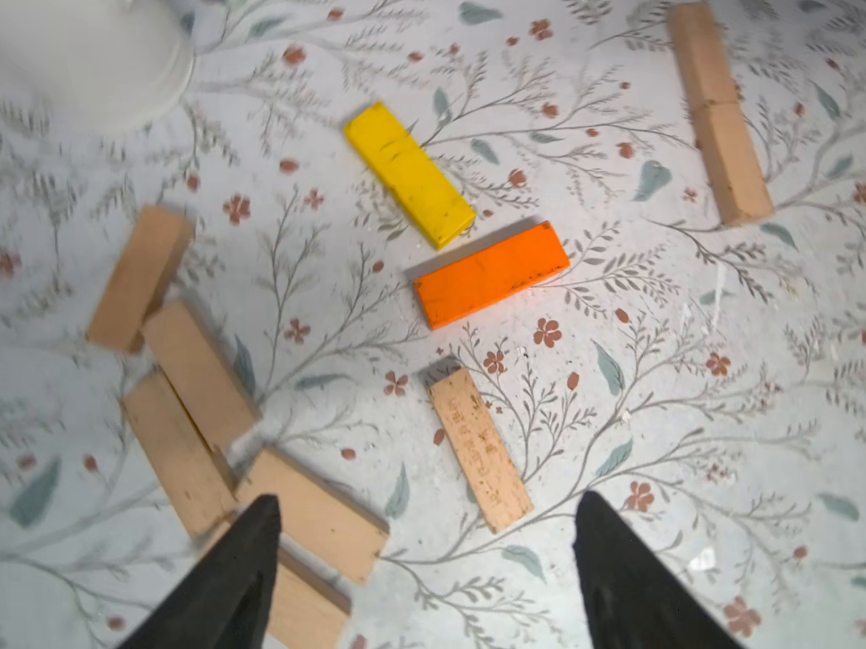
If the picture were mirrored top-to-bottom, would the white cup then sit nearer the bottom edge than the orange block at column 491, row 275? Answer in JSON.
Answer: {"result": "yes"}
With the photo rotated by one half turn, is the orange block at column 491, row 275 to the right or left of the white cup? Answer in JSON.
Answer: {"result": "left"}
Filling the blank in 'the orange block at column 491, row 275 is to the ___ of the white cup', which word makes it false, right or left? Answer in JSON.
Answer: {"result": "left"}
